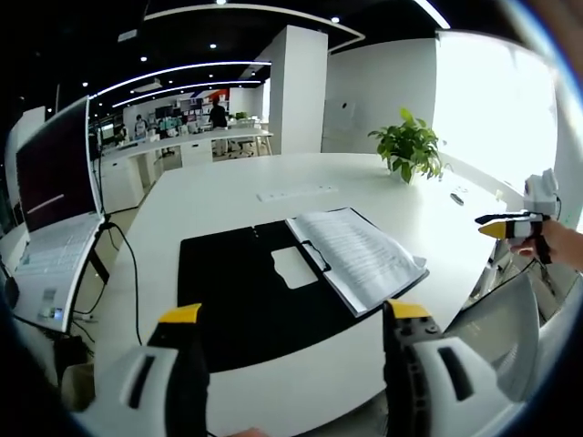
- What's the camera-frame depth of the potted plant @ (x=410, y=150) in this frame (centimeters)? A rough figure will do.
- Maybe 73cm.
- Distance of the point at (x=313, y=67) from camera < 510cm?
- yes
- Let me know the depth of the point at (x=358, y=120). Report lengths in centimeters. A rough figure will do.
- Estimated at 289cm.
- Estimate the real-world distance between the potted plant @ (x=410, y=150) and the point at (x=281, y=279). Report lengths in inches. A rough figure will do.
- About 32in apart.
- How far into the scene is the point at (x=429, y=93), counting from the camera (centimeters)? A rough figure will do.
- Roughly 161cm.
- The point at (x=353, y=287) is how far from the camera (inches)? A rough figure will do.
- 12in, roughly.
